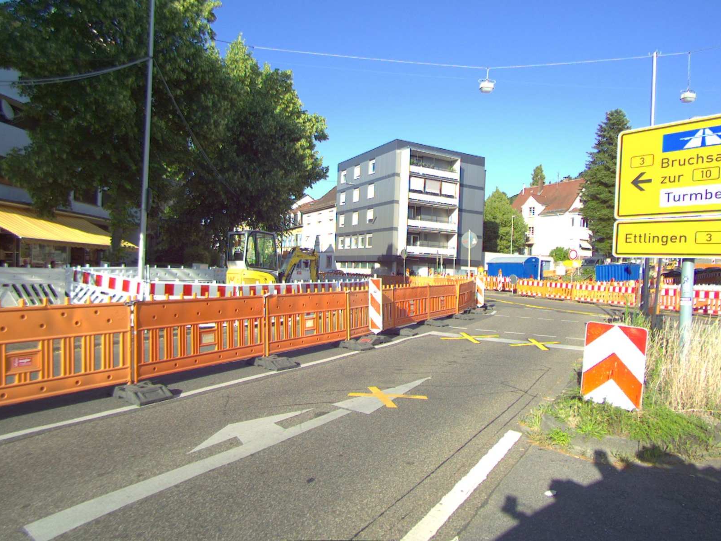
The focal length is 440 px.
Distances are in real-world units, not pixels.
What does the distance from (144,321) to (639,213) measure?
669cm

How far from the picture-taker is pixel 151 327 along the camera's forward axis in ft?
17.5

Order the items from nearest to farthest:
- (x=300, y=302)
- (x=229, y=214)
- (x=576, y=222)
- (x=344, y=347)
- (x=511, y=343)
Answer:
1. (x=300, y=302)
2. (x=344, y=347)
3. (x=511, y=343)
4. (x=229, y=214)
5. (x=576, y=222)

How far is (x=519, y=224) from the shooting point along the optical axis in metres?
67.1

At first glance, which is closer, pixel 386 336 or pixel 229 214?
pixel 386 336

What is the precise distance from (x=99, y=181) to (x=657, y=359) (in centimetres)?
1329

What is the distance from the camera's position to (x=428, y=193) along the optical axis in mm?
47715

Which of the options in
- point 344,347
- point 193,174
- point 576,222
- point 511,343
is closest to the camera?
point 344,347

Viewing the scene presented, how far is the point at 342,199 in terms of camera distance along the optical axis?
5743 centimetres

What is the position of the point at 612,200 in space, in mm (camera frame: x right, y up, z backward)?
(3620, 966, -6582)

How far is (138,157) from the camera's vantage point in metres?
12.7

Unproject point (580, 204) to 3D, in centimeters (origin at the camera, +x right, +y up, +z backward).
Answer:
(3217, 920, -6670)

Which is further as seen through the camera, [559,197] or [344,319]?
[559,197]

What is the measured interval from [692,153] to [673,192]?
1.65ft

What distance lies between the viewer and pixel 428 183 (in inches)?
1890

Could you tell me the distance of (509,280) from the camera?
30528 millimetres

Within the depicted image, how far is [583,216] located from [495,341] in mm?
66926

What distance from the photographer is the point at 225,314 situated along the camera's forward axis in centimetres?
632

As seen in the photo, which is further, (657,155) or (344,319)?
(344,319)

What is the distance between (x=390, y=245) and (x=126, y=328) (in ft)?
141

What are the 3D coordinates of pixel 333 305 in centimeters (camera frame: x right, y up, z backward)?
(-52, -66, -850)

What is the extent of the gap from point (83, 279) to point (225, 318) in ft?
17.6

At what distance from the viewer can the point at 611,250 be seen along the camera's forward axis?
650 cm
